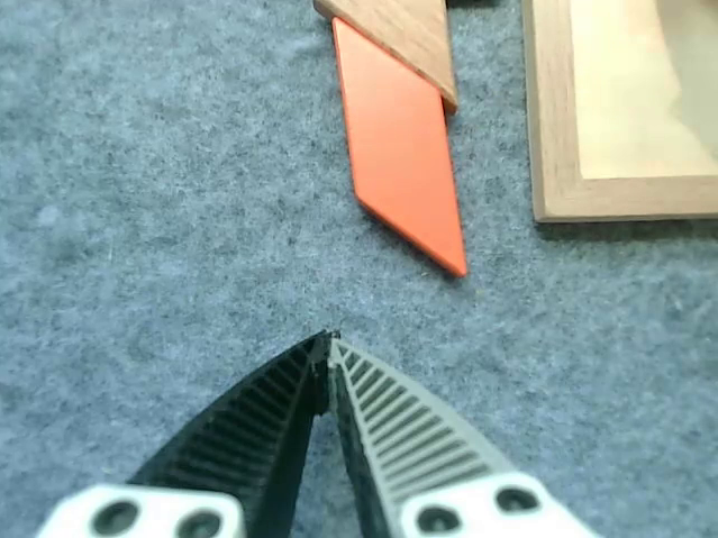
Range to the orange parallelogram at [403, 155]? Reply in plain English.

The image puts the orange parallelogram at [403, 155] at a depth of 12.8 cm.

depth from camera for the point at [1, 55]
Reply in plain English.

The estimated depth of the point at [1, 55] from the camera is 14.0 cm.

What's the as-the-crow-flies distance from the point at [496, 375] to the point at [378, 452]? Reply in plain English.

The point at [496, 375] and the point at [378, 452] sit about 5.6 cm from each other.

Tell me how far it is between the orange parallelogram at [403, 155] and the point at [345, 375]. Reply in plain English.

The straight-line distance between the orange parallelogram at [403, 155] and the point at [345, 375] is 5.7 cm.

